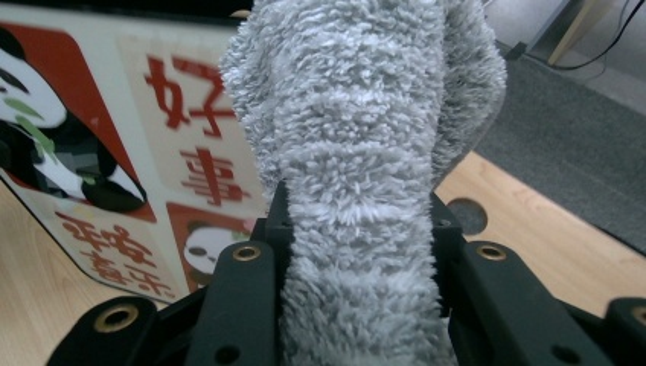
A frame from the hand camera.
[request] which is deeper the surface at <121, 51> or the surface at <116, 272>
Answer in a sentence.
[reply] The more distant is the surface at <116, 272>.
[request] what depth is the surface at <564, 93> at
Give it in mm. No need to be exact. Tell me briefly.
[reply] Approximately 1311 mm.
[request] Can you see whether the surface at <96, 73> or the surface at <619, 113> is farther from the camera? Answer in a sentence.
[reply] The surface at <619, 113>, it's more distant.
